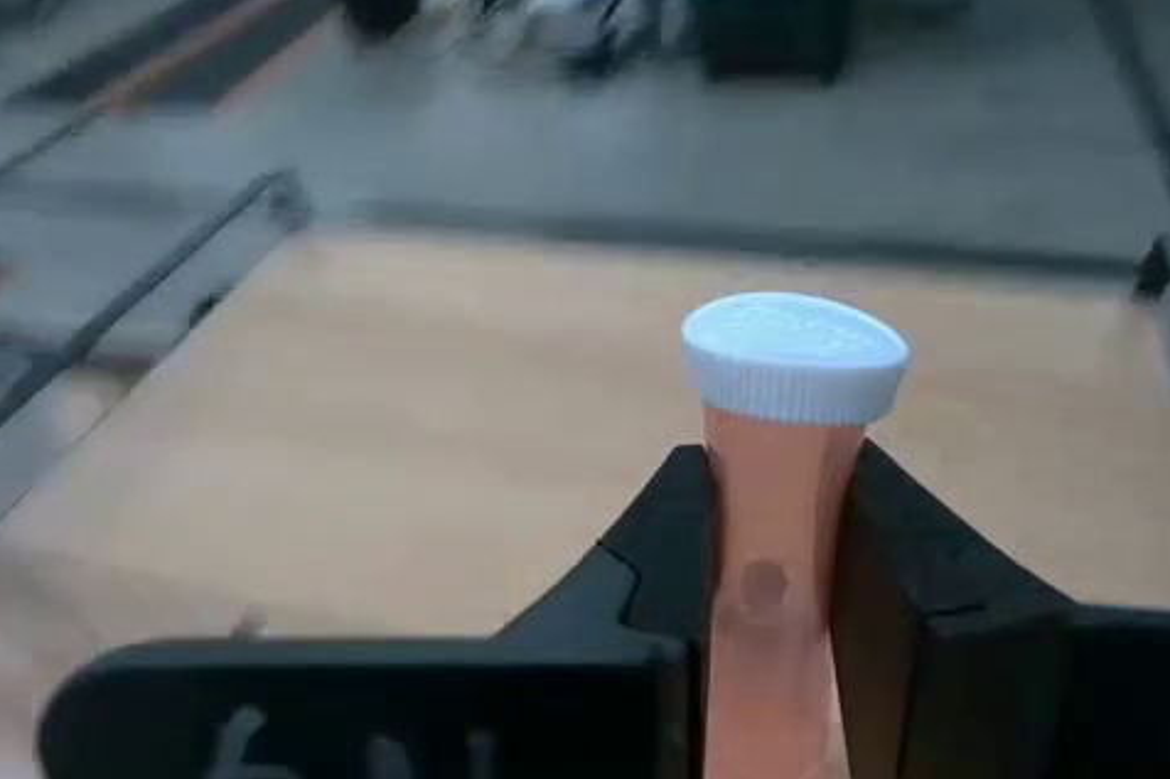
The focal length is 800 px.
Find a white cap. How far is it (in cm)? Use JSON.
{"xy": [790, 364], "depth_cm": 8.8}
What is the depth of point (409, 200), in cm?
215.5
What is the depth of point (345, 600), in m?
0.419
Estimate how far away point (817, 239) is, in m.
1.924
